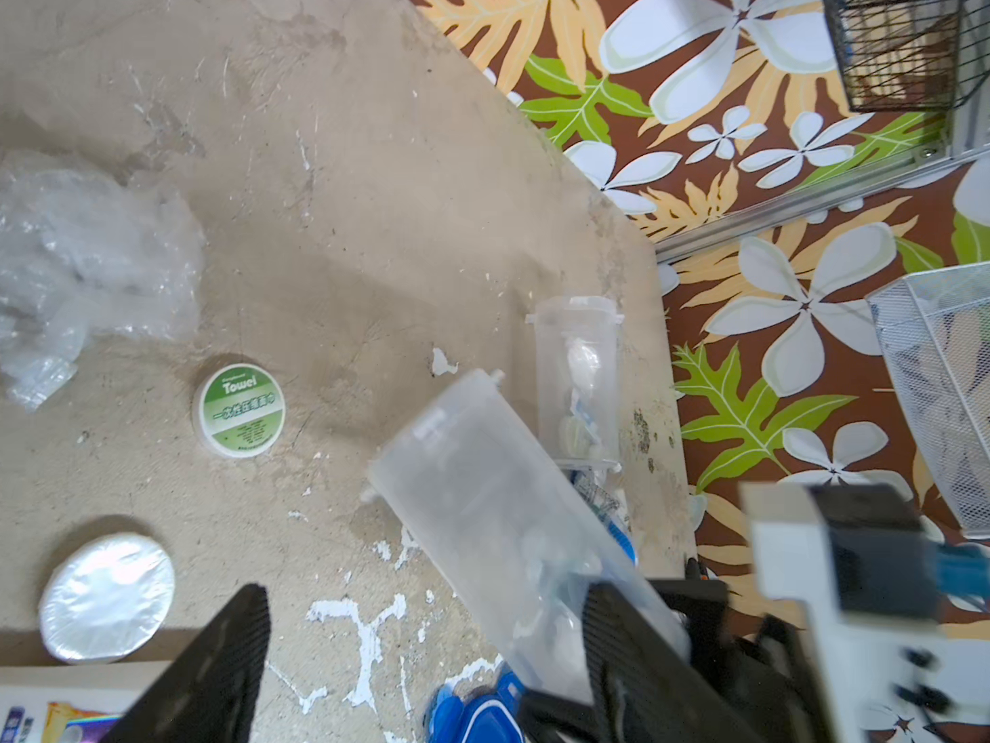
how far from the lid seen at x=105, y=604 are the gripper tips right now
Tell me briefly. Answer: Distance is 16.5 centimeters.
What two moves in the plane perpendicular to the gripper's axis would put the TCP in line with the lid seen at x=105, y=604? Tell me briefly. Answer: Go 13.3 centimeters to the left and 8.0 centimeters down.
